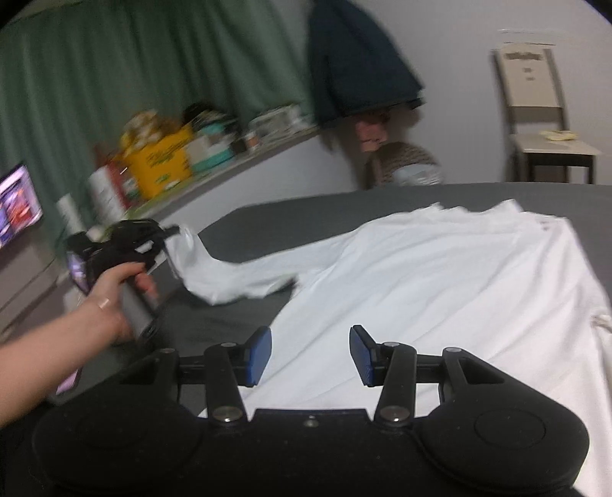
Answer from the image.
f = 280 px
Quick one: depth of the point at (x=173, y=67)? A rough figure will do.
123 cm
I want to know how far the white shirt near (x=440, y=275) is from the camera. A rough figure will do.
33 cm
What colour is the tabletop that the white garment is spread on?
Dark grey
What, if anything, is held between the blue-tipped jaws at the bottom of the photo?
Nothing
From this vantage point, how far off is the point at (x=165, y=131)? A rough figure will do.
106 cm
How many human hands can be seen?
One
